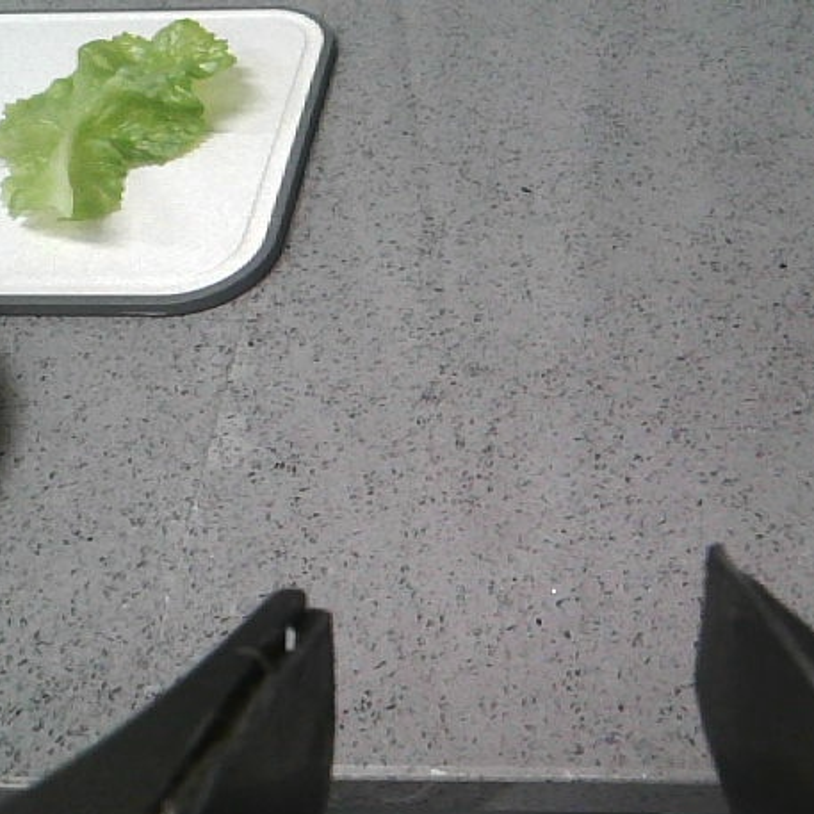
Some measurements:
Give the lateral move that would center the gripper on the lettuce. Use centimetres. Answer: left by 19.0 centimetres
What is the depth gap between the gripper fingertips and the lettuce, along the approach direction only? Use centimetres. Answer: ~37.1 centimetres
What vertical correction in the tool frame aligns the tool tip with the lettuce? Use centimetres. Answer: up by 5.4 centimetres
